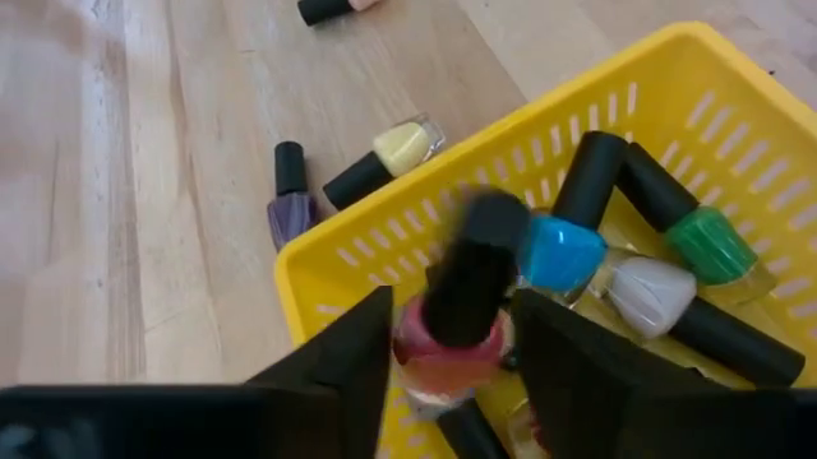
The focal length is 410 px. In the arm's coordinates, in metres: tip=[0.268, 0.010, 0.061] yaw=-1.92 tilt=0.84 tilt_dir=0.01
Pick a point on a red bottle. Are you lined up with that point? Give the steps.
Red bottle: pixel (446, 355)
Spot straight below the gripper: (451, 301)
Gap right in the image ~ 0.002 m
Gap up in the image ~ -0.015 m
Image right, in the arm's axes = (cos(yaw), sin(yaw)) = (cos(-1.92), sin(-1.92)) = (-0.342, -0.940)
Image up, in the arm's axes = (-sin(yaw), cos(yaw)) = (0.940, -0.342)
Move = gap right * image right + gap up * image up = 0.002 * (-0.342, -0.940) + (-0.015) * (0.940, -0.342) = (-0.015, 0.003) m
Target = tip + move = (0.268, 0.010) + (-0.015, 0.003) = (0.253, 0.013) m
Length of the move = sqrt((-0.015)**2 + 0.003**2) = 0.015 m
Lined up (within 0.02 m)? 0.015 < 0.02, so yes
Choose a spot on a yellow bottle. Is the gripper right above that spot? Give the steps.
Yellow bottle: pixel (388, 156)
Spot straight below the gripper: (451, 301)
Gap right in the image ~ -0.040 m
Gap up in the image ~ 0.082 m
Image right, in the arm's axes = (cos(yaw), sin(yaw)) = (cos(-1.92), sin(-1.92)) = (-0.342, -0.940)
Image up, in the arm's axes = (-sin(yaw), cos(yaw)) = (0.940, -0.342)
Move = gap right * image right + gap up * image up = -0.040 * (-0.342, -0.940) + 0.082 * (0.940, -0.342) = (0.091, 0.010) m
Target = tip + move = (0.268, 0.010) + (0.091, 0.010) = (0.359, 0.020) m
Length of the move = sqrt(0.091**2 + 0.010**2) = 0.092 m
Lined up (within 0.02 m)? 0.092 >= 0.02, so no
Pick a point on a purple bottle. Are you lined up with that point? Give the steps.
Purple bottle: pixel (292, 202)
Spot straight below the gripper: (451, 301)
Gap right in the image ~ -0.088 m
Gap up in the image ~ 0.067 m
Image right, in the arm's axes = (cos(yaw), sin(yaw)) = (cos(-1.92), sin(-1.92)) = (-0.342, -0.940)
Image up, in the arm's axes = (-sin(yaw), cos(yaw)) = (0.940, -0.342)
Move = gap right * image right + gap up * image up = -0.088 * (-0.342, -0.940) + 0.067 * (0.940, -0.342) = (0.093, 0.060) m
Target = tip + move = (0.268, 0.010) + (0.093, 0.060) = (0.361, 0.070) m
Length of the move = sqrt(0.093**2 + 0.060**2) = 0.111 m
Lined up (within 0.02 m)? 0.111 >= 0.02, so no
